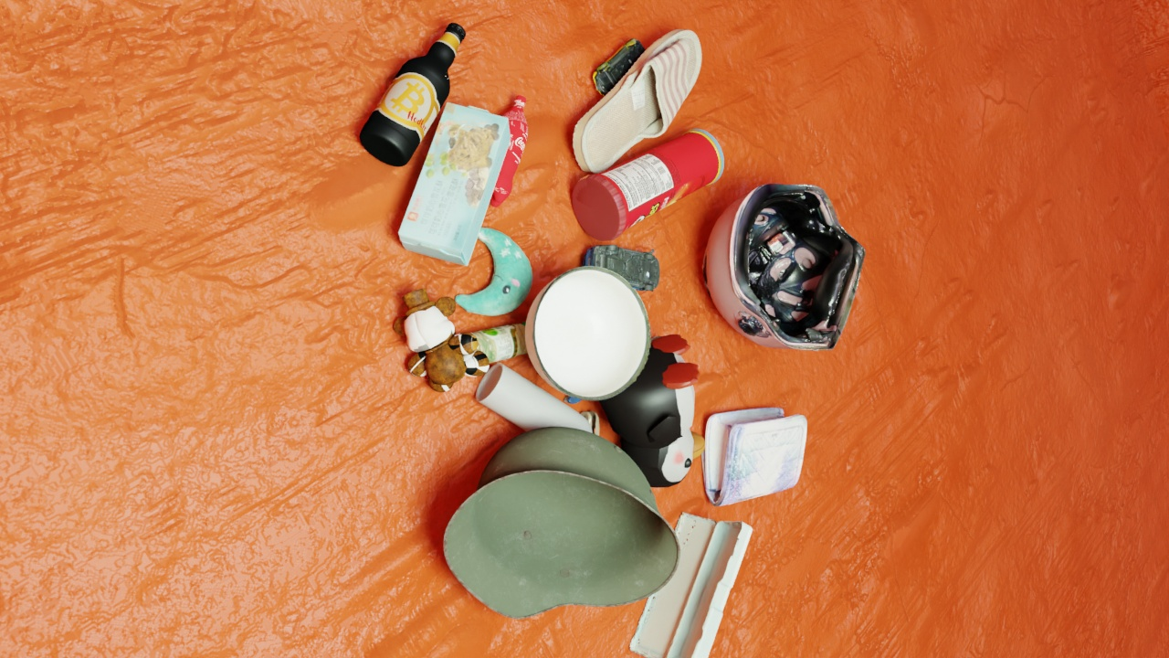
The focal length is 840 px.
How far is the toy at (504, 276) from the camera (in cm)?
99.7
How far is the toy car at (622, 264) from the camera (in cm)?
110.0
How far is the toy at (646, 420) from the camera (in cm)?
106.3
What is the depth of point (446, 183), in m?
0.91
